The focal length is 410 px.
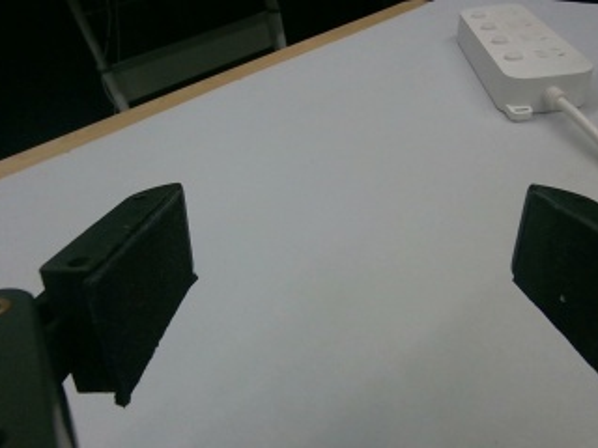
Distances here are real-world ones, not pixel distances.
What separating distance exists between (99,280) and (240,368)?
0.469 ft

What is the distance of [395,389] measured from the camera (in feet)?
0.577

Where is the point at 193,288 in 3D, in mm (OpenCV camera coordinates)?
(-62, 38, 245)

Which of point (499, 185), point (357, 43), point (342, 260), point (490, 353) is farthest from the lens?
point (357, 43)

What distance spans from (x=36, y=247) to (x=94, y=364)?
0.922ft

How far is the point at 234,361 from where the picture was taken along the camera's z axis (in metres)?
0.203

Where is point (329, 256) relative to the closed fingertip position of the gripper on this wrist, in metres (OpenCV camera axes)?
(0.002, 0.018, 0.133)

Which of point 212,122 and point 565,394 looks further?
point 212,122

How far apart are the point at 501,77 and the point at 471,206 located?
0.142 m

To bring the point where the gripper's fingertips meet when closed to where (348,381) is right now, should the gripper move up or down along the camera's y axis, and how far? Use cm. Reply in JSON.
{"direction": "down", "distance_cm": 7.0}

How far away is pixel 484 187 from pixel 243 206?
0.551 feet

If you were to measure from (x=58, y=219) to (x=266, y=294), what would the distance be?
203 mm

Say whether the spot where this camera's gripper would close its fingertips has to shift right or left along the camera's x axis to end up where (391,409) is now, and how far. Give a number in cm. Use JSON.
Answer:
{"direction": "right", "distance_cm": 2.3}

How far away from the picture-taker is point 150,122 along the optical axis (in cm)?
45.3

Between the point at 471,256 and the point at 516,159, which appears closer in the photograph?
the point at 471,256

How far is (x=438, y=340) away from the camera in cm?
18.9

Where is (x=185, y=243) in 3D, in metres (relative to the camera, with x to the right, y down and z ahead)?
(-0.028, 0.005, 0.103)

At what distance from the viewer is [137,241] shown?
8.1 cm

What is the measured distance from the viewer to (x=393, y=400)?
17.2 cm

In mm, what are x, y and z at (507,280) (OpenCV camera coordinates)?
(110, 30, 207)

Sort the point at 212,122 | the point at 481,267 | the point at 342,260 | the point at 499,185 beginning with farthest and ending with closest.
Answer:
the point at 212,122
the point at 499,185
the point at 342,260
the point at 481,267

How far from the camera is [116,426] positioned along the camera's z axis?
189mm

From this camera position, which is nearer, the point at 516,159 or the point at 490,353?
the point at 490,353

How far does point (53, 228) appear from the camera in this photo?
0.323 metres

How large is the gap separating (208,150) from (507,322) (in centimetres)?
28.6

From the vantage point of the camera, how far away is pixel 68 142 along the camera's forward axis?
0.449 metres

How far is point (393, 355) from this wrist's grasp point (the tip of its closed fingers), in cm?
10.2
